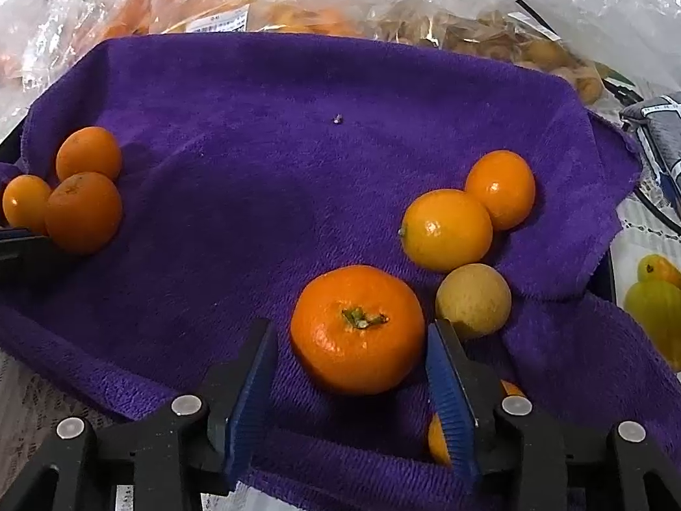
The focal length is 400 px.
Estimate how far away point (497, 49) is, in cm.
22.5
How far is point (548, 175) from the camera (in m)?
0.17
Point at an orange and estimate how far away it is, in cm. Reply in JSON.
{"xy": [359, 326], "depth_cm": 10.5}
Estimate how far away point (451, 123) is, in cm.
21.0
